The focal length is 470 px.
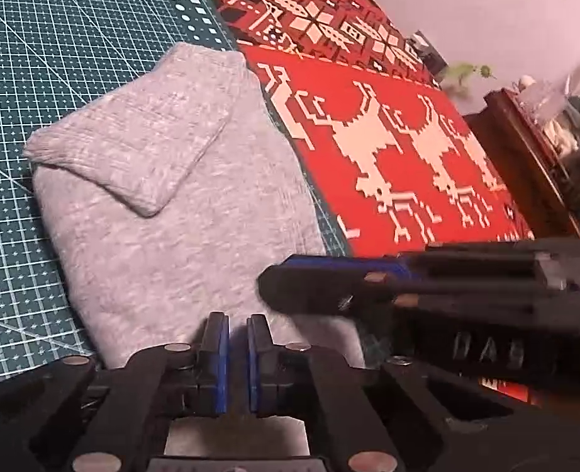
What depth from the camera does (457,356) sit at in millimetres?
123

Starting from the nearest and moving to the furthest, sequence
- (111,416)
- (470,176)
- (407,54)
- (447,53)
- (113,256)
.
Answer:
(111,416) < (113,256) < (470,176) < (407,54) < (447,53)

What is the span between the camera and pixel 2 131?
0.585ft

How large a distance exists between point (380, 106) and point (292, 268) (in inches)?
11.34

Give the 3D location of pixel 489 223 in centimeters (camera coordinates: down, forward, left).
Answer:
(-1.1, 43.6, -19.9)

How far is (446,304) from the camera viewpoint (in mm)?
129

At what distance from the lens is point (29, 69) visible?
0.204 meters

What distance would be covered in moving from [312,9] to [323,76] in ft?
0.428

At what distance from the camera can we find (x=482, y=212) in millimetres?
440

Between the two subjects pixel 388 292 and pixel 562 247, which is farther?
pixel 562 247

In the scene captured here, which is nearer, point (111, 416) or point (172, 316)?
point (111, 416)

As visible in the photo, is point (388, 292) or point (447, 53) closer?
point (388, 292)

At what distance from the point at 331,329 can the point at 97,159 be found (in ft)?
0.383

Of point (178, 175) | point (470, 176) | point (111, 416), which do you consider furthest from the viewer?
point (470, 176)

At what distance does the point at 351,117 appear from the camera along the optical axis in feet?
1.234

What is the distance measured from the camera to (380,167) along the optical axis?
36.1 centimetres

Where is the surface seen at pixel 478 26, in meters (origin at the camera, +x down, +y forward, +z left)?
(-0.605, 1.202, -0.574)

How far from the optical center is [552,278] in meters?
0.140

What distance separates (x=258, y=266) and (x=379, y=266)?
47mm

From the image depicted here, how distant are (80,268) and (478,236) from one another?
356 mm

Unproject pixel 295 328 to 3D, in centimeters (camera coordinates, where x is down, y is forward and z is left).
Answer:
(3.7, 18.5, -0.3)

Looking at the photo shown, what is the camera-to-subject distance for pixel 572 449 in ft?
0.194

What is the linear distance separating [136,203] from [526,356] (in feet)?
0.447
